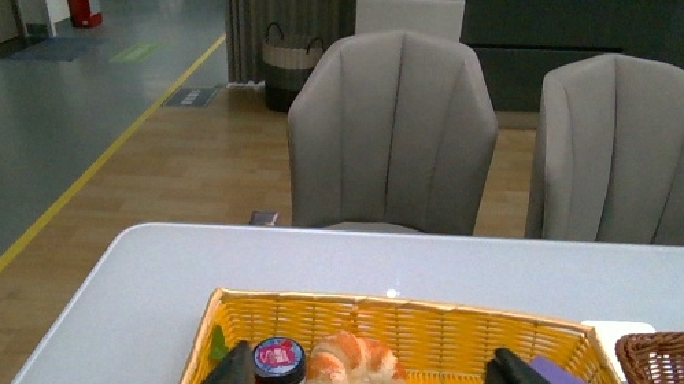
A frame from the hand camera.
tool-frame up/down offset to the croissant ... 0.266 meters down
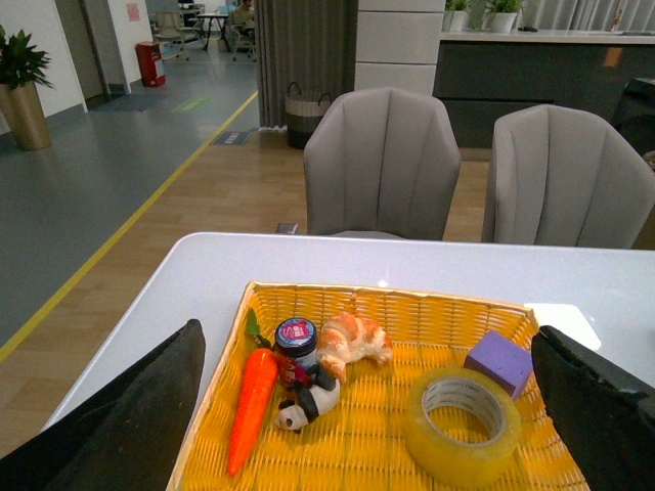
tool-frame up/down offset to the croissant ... 0.266 meters down
